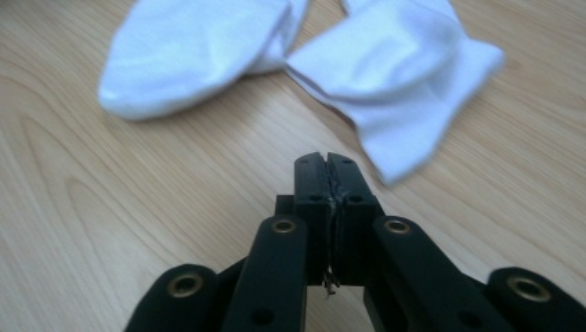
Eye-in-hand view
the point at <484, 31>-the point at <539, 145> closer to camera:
the point at <539, 145>
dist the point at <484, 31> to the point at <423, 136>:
10.9 cm
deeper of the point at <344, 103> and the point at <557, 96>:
the point at <557, 96>
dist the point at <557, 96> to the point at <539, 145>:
4.1 cm
